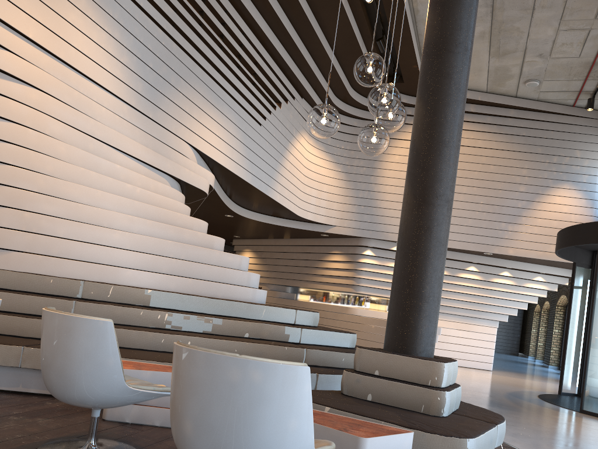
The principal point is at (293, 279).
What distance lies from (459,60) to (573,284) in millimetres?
7087

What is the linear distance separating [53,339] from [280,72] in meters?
8.07

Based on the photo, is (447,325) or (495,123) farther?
(447,325)

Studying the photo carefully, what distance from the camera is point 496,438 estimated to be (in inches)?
136

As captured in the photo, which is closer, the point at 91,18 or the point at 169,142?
the point at 91,18

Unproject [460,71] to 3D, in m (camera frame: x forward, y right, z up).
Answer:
(3.83, 1.25, 1.55)

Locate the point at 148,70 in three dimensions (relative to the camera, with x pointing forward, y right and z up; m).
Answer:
(5.89, -1.66, 2.40)

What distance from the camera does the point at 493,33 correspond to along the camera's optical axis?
9.03m

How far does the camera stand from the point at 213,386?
1762 mm

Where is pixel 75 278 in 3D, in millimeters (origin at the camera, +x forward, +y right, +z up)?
(4705, -1992, 15)

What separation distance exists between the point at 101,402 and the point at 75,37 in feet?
12.5

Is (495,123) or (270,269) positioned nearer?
(495,123)

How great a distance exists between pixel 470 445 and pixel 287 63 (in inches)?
317

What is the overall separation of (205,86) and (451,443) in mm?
5884

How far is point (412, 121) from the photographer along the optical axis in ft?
38.5

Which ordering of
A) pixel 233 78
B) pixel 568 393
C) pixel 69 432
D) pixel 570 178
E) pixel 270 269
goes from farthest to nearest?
1. pixel 270 269
2. pixel 570 178
3. pixel 568 393
4. pixel 233 78
5. pixel 69 432

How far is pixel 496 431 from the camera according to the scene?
341 centimetres

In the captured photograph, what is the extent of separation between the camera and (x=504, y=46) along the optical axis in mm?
9388

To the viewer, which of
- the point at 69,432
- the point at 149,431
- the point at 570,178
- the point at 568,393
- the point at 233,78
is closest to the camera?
the point at 69,432

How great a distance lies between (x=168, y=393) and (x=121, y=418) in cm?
88

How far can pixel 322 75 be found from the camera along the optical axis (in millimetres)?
10279

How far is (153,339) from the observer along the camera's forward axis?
4.52 m

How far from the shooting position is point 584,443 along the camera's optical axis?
16.6ft
